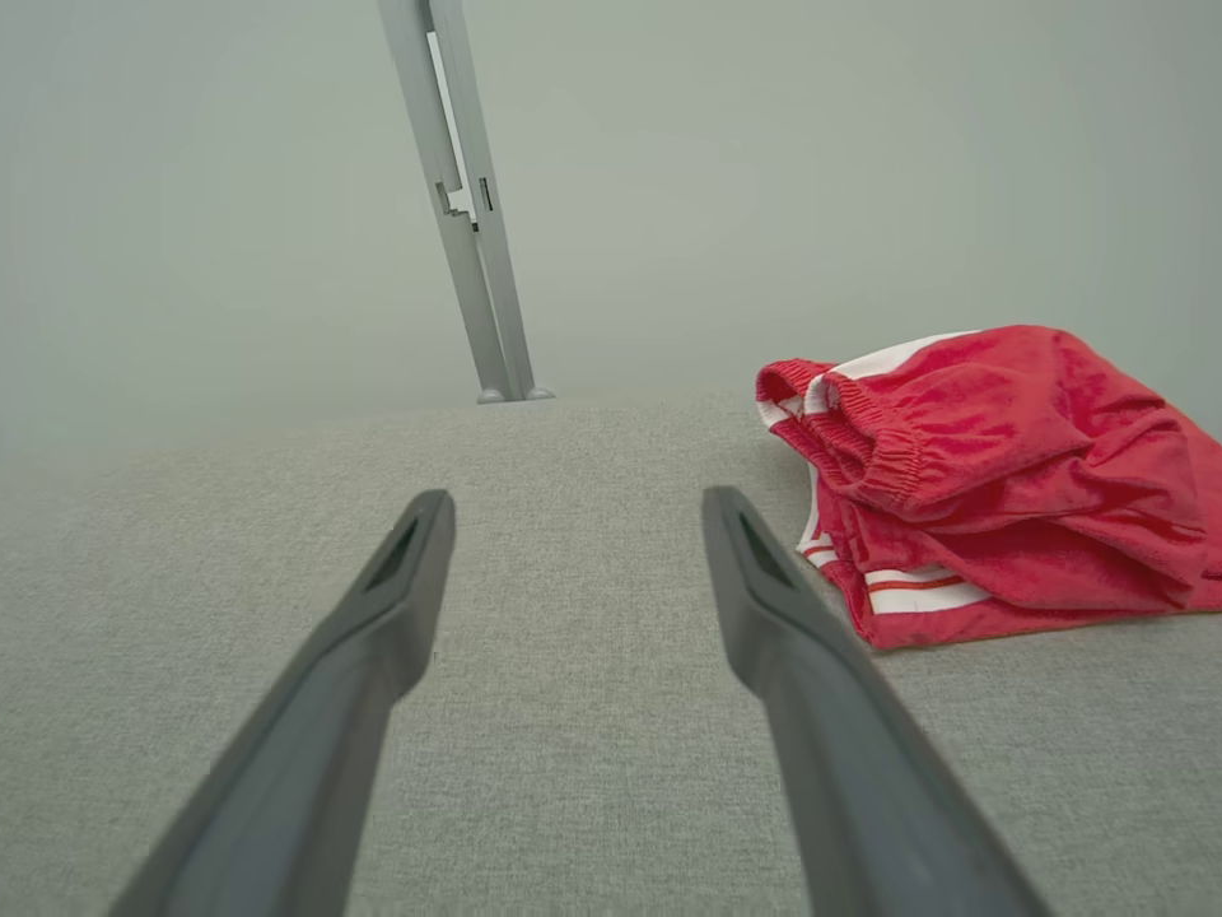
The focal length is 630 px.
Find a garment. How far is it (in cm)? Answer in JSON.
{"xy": [1034, 504], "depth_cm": 23.3}
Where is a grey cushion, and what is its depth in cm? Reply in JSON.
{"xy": [15, 666], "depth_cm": 32.8}
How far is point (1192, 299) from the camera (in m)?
0.67
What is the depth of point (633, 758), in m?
0.23
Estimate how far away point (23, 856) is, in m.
0.24
